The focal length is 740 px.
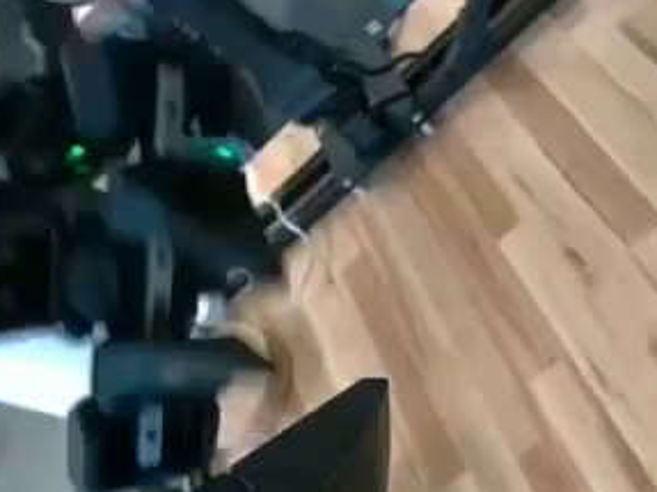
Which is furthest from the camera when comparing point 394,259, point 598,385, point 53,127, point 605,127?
point 394,259

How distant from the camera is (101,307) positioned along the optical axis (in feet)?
1.080

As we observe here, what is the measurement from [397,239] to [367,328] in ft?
0.336

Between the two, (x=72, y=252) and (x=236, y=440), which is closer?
(x=72, y=252)

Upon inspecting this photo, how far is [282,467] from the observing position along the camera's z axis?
0.076 meters

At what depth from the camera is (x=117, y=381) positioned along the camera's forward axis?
0.312 metres

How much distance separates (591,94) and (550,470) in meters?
0.365

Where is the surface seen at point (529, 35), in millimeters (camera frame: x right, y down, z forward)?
(220, -230, 799)

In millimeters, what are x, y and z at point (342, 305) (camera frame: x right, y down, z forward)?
(18, 65, 816)

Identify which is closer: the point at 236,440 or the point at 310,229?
the point at 236,440

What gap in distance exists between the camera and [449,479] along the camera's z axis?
63.0 cm

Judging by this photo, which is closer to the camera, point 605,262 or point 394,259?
point 605,262

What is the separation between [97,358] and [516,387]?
405mm

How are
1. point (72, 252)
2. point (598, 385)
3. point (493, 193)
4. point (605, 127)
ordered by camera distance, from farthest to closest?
point (493, 193)
point (605, 127)
point (598, 385)
point (72, 252)

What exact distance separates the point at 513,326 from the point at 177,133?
0.413 m

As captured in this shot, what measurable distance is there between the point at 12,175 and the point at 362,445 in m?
0.307

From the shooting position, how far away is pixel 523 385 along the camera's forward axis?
0.618m

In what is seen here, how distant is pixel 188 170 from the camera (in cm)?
32.3

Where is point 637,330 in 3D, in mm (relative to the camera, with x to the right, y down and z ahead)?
(250, 68, 565)

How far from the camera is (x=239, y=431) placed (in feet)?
2.606

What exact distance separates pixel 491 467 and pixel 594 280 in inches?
7.26

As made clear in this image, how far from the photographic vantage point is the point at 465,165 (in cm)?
78.0

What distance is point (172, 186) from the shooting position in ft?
1.019
